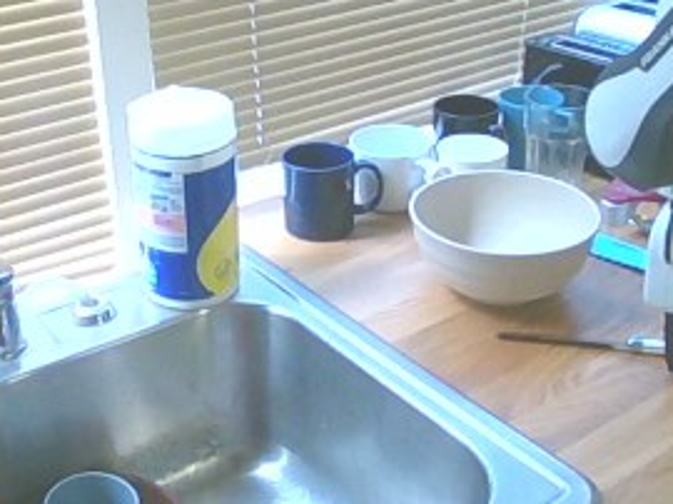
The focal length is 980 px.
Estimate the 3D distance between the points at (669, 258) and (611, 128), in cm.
14.6
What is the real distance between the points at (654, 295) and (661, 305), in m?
0.010
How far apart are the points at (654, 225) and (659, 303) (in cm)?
6.3
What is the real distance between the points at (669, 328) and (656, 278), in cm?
9.0
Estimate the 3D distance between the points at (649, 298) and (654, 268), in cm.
2.7
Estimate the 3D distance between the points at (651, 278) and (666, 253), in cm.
2.9
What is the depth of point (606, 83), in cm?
70.8
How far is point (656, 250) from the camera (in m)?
0.783
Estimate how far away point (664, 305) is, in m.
0.791
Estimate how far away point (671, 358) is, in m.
0.866
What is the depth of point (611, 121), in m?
0.697
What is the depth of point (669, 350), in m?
0.863
